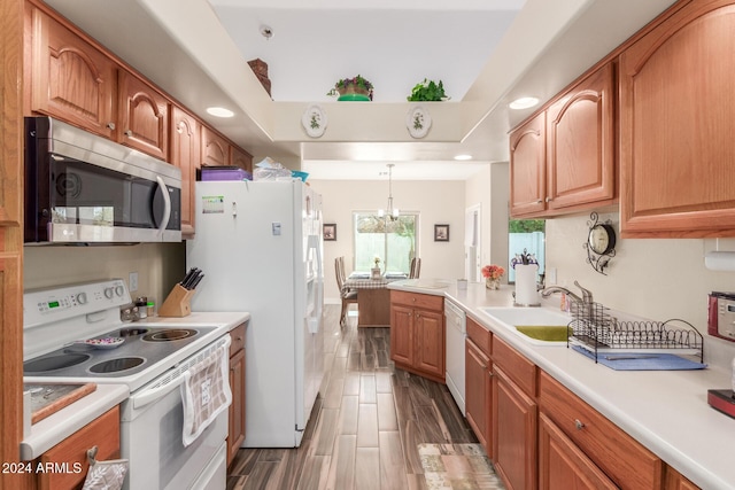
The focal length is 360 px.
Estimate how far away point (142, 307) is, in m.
2.186
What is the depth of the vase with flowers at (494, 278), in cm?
343.4
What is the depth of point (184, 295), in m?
2.268
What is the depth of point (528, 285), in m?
2.586
